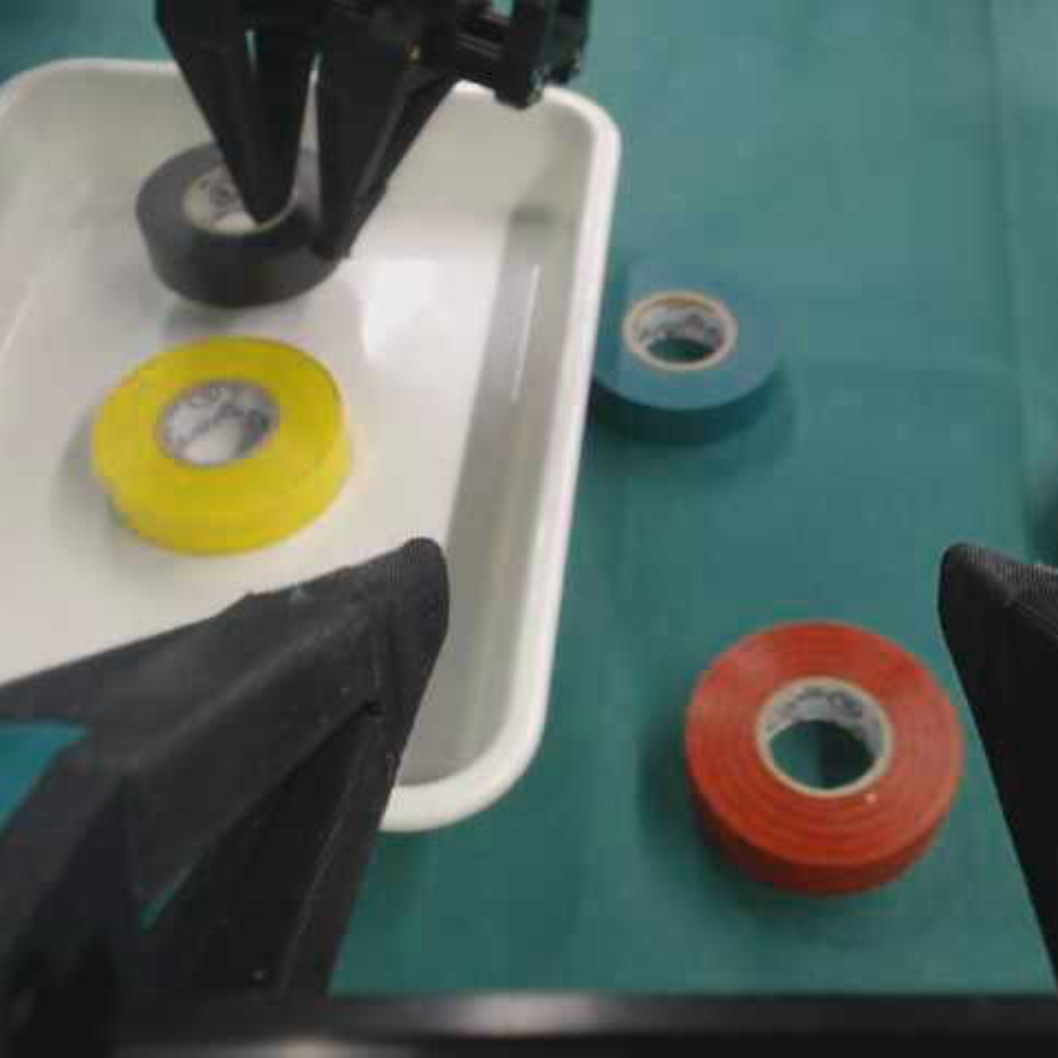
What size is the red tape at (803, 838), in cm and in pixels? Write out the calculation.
Physical size ≈ 7.2 cm
Edges: (688, 759), (962, 759)
Size in the image = 962 − 688 = 274 px
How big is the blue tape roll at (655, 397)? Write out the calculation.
Physical size ≈ 5.4 cm
Edges: (620, 337), (773, 388)
Size in the image = √((773 − 620)² + (388 − 337)²) = 161 px
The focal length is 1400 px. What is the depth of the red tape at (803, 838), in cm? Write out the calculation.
Depth = focal length × physical size / size in the image = 1400 × 7.2 / 274 = 36.8 cm
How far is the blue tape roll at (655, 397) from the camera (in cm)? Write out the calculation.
Depth = focal length × physical size / size in the image = 1400 × 5.4 / 161 = 47.0 cm
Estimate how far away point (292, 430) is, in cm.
42.9
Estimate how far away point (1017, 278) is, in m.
0.517
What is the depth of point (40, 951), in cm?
8.8
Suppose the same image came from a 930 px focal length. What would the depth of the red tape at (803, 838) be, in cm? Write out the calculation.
Depth = focal length × physical size / size in the image = 930 × 7.2 / 274 = 24.4 cm
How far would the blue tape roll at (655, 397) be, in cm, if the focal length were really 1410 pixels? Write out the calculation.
Depth = focal length × physical size / size in the image = 1410 × 5.4 / 161 = 47.3 cm
